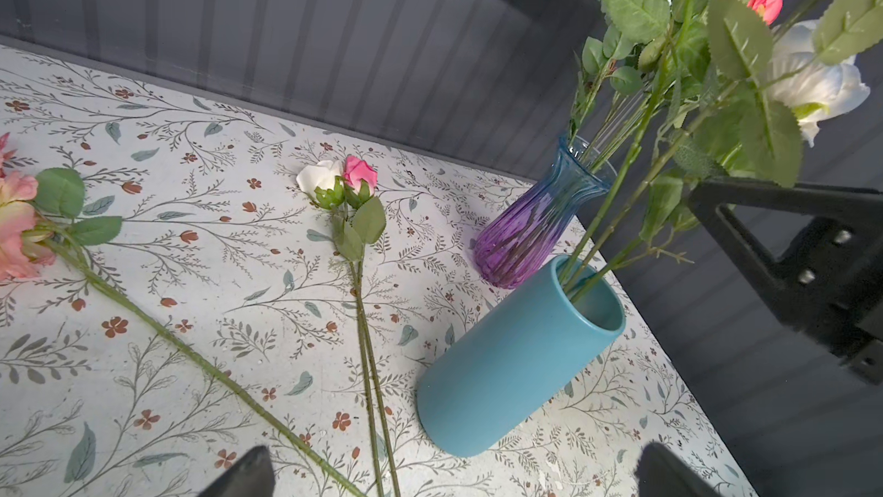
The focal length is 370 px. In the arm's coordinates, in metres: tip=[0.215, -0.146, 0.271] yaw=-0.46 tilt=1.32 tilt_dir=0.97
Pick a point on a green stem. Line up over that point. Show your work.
Green stem: pixel (53, 244)
Spot straight below the gripper: below the image
Gap right in the image: about -0.234 m
Gap up in the image: about 0.190 m
Image right, in the arm's axes = (cos(yaw), sin(yaw)) = (cos(-0.46), sin(-0.46)) = (0.896, -0.444)
Image up, in the arm's axes = (-sin(yaw), cos(yaw)) = (0.444, 0.896)
Move = gap right * image right + gap up * image up = -0.234 * (0.896, -0.444) + 0.190 * (0.444, 0.896) = (-0.125, 0.274) m
Target = tip + move = (0.215, -0.146) + (-0.125, 0.274) = (0.090, 0.128) m
Distance to move = sqrt((-0.125)^2 + 0.274^2) = 0.301 m
Lined up before moving (within 0.02 m)? 0.301 >= 0.02, so no
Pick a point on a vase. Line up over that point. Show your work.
Vase: pixel (530, 345)
Spot straight below the gripper: below the image
Gap right in the image: about 0.119 m
Gap up in the image: about 0.127 m
Image right, in the arm's axes = (cos(yaw), sin(yaw)) = (cos(-0.46), sin(-0.46)) = (0.896, -0.444)
Image up, in the arm's axes = (-sin(yaw), cos(yaw)) = (0.444, 0.896)
Move = gap right * image right + gap up * image up = 0.119 * (0.896, -0.444) + 0.127 * (0.444, 0.896) = (0.163, 0.061) m
Target = tip + move = (0.215, -0.146) + (0.163, 0.061) = (0.378, -0.085) m
Distance to move = sqrt(0.163^2 + 0.061^2) = 0.174 m
Lined up before moving (within 0.02 m)? 0.174 >= 0.02, so no
